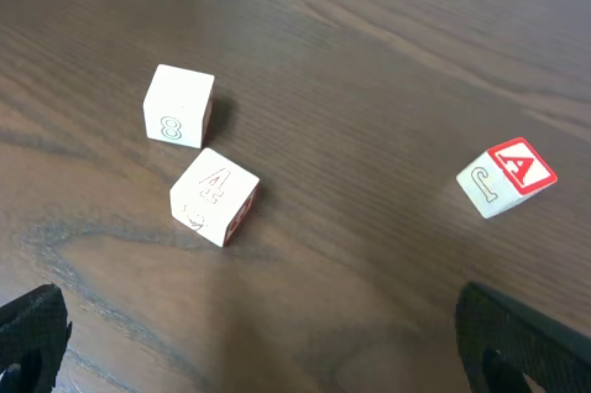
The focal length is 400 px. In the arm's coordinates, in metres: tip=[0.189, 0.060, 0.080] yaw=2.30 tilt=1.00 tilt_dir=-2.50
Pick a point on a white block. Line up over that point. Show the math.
White block: pixel (213, 193)
Spot straight below the gripper: (226, 362)
Gap right in the picture ≈ -0.010 m
Gap up in the picture ≈ 0.062 m
Picture right, in the arm's axes = (cos(yaw), sin(yaw)) = (cos(2.30), sin(2.30)) = (-0.666, 0.746)
Picture up, in the arm's axes = (-sin(yaw), cos(yaw)) = (-0.746, -0.666)
Move = gap right · picture right + gap up · picture up = -0.010 · (-0.666, 0.746) + 0.062 · (-0.746, -0.666) = (-0.040, -0.049) m
Target = tip + move = (0.189, 0.060) + (-0.040, -0.049) = (0.149, 0.011) m
Distance to move = √((-0.040)² + (-0.049)²) = 0.063 m
Lined up before moving (within 0.02 m)? 0.063 ≥ 0.02, so no
